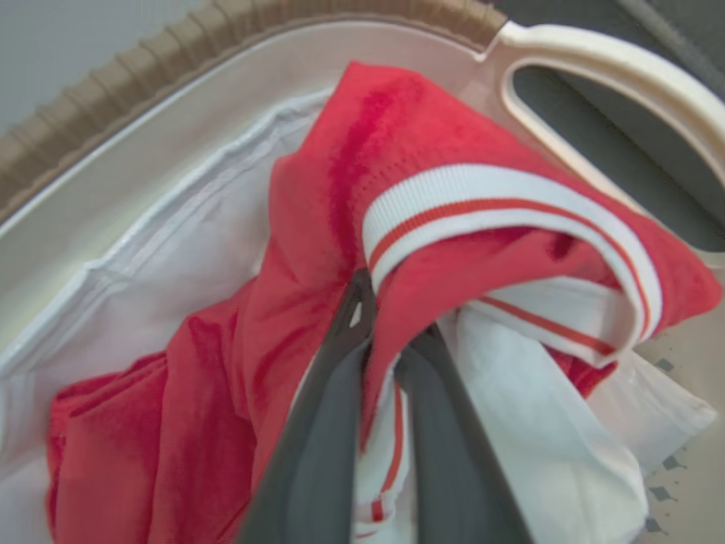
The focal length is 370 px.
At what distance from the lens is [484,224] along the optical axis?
0.09 m

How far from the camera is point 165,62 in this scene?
0.09 meters

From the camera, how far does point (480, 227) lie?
0.282ft

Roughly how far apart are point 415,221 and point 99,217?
8.6 cm

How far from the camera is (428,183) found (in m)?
0.09

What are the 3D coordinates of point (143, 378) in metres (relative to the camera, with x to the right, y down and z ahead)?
(-0.082, 0.039, 0.139)

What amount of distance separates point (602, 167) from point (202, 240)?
0.14 m

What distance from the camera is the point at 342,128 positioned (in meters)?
0.10

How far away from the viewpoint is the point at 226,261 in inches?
5.72

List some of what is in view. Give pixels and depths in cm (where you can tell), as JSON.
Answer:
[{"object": "handle", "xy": [644, 75], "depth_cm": 9.1}, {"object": "red garment", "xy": [312, 189]}, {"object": "white liner", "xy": [155, 248], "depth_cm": 12.0}]

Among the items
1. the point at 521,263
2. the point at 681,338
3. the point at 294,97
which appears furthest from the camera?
the point at 681,338

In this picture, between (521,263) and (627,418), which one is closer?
(521,263)

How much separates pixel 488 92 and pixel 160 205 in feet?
0.36

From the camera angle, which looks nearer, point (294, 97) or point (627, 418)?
point (294, 97)

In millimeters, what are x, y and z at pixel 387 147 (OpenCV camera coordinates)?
(7, -33, 96)

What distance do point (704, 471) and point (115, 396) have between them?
0.22 m

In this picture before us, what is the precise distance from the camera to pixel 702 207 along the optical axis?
11.4 cm

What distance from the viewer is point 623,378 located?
155 millimetres
